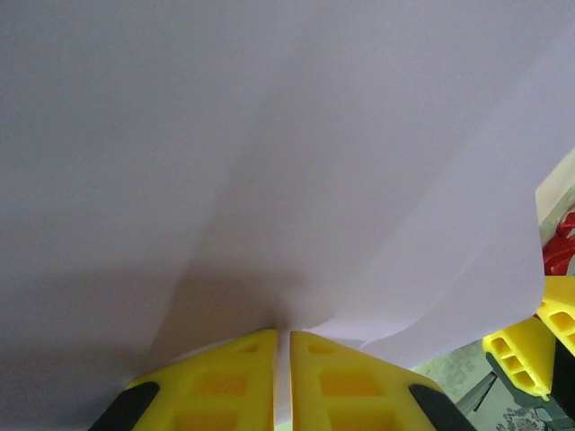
Seen from the camera, the spot at pixel x=181, y=280 lies at a depth of 0.07 metres.
The estimated distance from the spot at pixel x=314, y=307 to the spot at pixel x=206, y=278 is 0.04 metres.
Measured point to point, the spot at pixel x=169, y=269 and the spot at pixel x=307, y=350 are 0.04 metres apart.
distance from the spot at pixel x=181, y=280 to the spot at pixel x=534, y=311 is roughly 0.23 metres
The spot at pixel x=169, y=269 appears at a camera distance of 0.07 metres.
In this photo, of the spot at pixel x=314, y=307 and the spot at pixel x=534, y=311, the one closer to the camera is the spot at pixel x=314, y=307.
